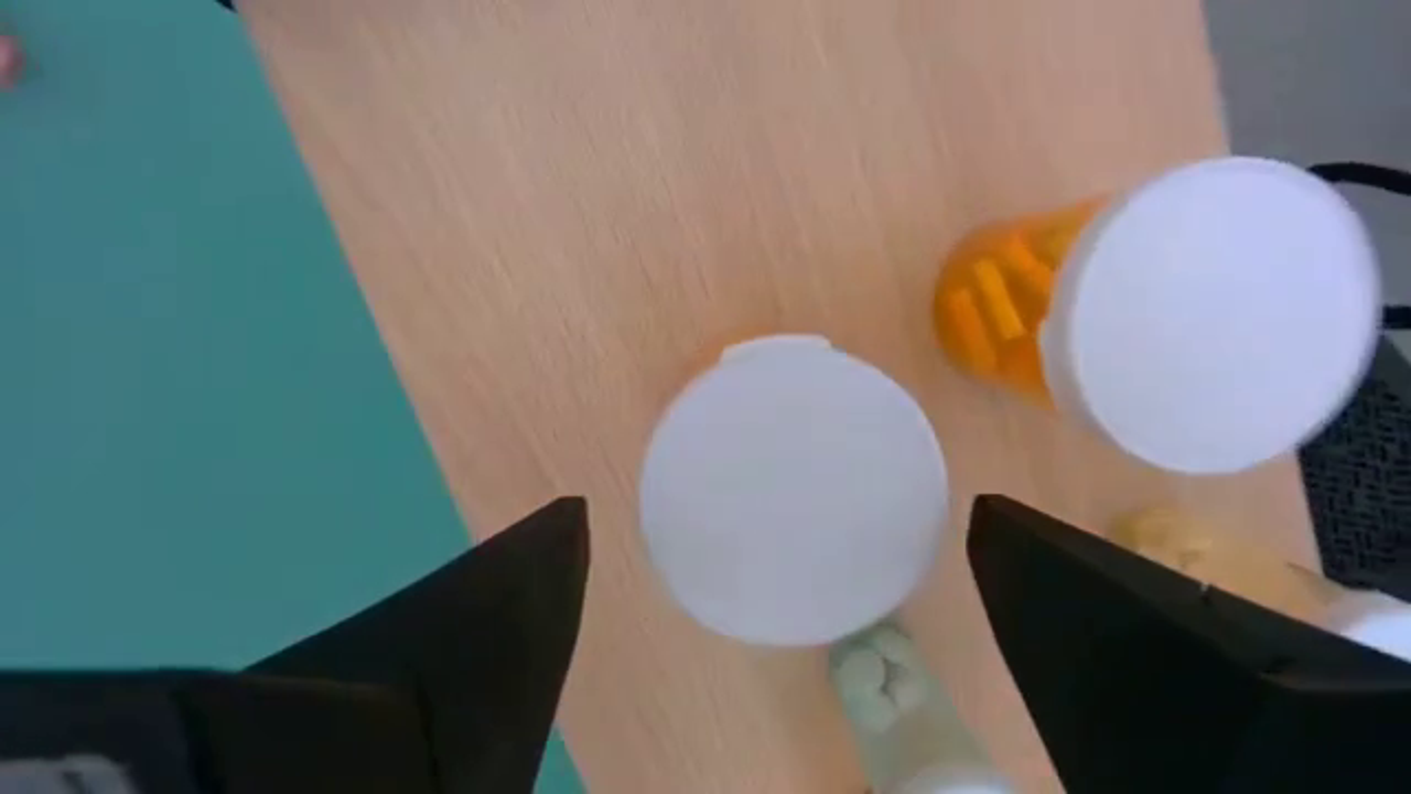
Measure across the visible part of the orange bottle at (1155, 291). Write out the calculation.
Real size ≈ 4.2 cm
Opposite edges: (1125, 192), (1211, 473)
Apparent size = √((1211 − 1125)² + (473 − 192)²) = 294 px
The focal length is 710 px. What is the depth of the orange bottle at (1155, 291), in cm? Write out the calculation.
Depth = focal length × real size / apparent size = 710 × 4.2 / 294 = 10.1 cm
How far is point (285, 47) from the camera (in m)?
0.15
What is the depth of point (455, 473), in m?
0.17
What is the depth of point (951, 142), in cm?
15.6
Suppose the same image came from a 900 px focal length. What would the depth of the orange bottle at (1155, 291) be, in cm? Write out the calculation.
Depth = focal length × real size / apparent size = 900 × 4.2 / 294 = 12.9 cm
